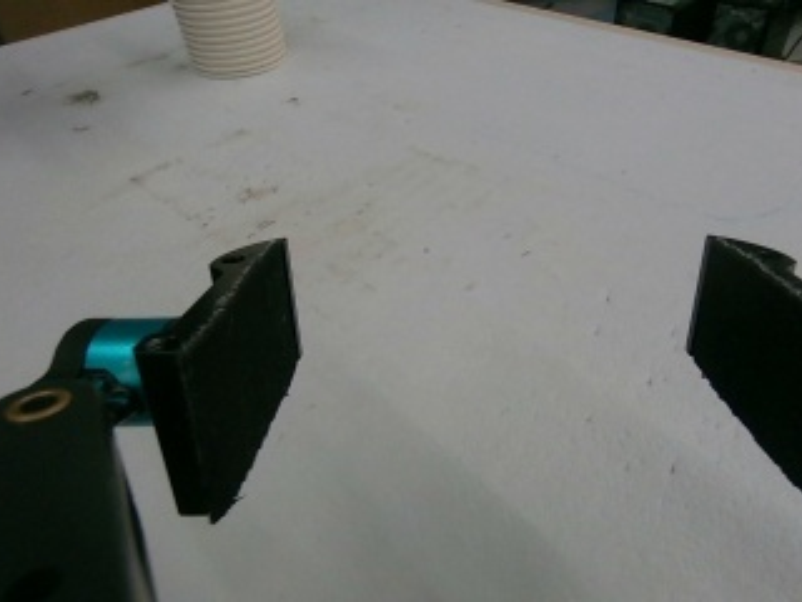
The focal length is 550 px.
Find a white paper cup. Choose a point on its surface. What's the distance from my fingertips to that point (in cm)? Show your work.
Where the fingertips would meet: at (493, 332), depth ≈ 11.2 cm
White paper cup: at (231, 28), depth ≈ 38.3 cm
Ahead = object depth - fingertip depth = 38.3 - 11.2 = 27.1 cm
Right of the fingertips ≈ -16.4 cm
Down from the fingertips ≈ -19.9 cm
Straight-line distance = sqrt(ahead^2 + right^2 + down^2) = sqrt(27.1^2 + (-16.4)^2 + (-19.9)^2) = 37.4 cm
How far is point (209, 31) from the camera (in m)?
0.383
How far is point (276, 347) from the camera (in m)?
0.105
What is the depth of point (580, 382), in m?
0.190
